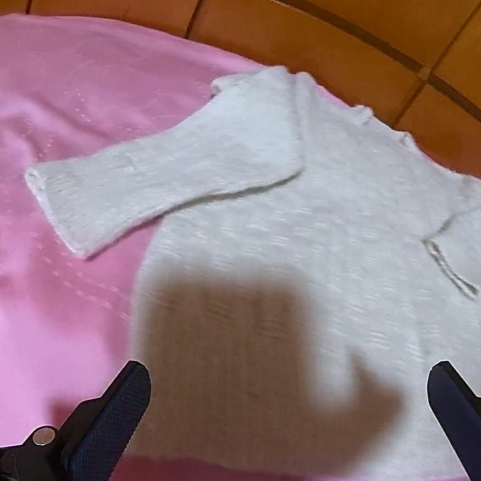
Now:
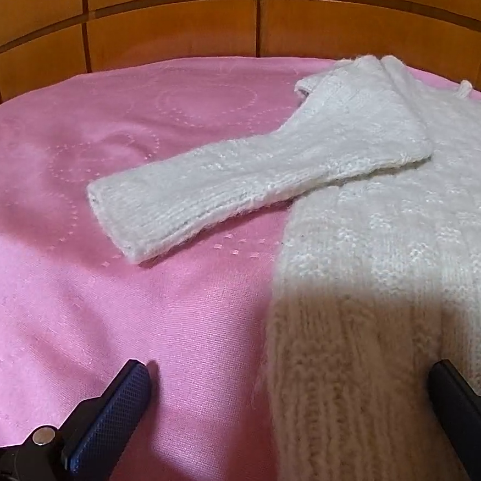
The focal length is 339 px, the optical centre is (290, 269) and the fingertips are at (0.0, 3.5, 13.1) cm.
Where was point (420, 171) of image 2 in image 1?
[282, 189]
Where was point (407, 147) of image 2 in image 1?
[278, 169]
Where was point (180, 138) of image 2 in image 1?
[71, 136]
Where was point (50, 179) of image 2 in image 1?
out of view
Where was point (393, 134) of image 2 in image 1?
[270, 153]
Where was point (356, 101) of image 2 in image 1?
[249, 113]
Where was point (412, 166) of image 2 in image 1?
[277, 185]
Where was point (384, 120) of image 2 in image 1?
[266, 137]
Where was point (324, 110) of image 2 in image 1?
[220, 116]
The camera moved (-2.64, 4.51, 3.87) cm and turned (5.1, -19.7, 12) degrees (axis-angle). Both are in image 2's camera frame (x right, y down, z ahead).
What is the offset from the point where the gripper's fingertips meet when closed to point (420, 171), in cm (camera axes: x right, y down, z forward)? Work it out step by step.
Same point in image 1: (282, 189)
Lens distortion: too large to triangulate
Depth ≈ 22.3 cm
Right of the camera ≈ 9.3 cm
Down from the camera ≈ -7.1 cm
From the fingertips = (right, down, depth) - fingertips = (9.3, -7.1, 22.3) - (0.0, 3.5, 13.1) = (9.3, -10.6, 9.2) cm
If I closed now, would that point be between the fingertips? no
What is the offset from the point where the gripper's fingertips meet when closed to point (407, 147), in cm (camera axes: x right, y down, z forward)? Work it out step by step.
Same point in image 1: (278, 169)
Lens distortion: too large to triangulate
Depth ≈ 23.5 cm
Right of the camera ≈ 8.8 cm
Down from the camera ≈ -9.3 cm
From the fingertips = (right, down, depth) - fingertips = (8.8, -9.3, 23.5) - (0.0, 3.5, 13.1) = (8.8, -12.8, 10.4) cm
If I closed now, would that point be between the fingertips? no
